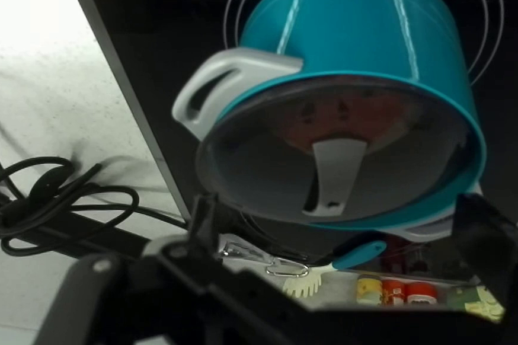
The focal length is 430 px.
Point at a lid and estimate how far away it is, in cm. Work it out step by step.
Pixel: (336, 147)
Edge pixels: (197, 171), (468, 125)
Apparent span = sqrt((468 - 197)^2 + (171 - 125)^2) = 275 px
True span ≈ 10.8 cm
Depth = focal length * true span / apparent span = 430 * 10.8 / 275 = 16.9 cm
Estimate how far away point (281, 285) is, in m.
0.516
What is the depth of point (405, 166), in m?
0.180
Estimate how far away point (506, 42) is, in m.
0.217
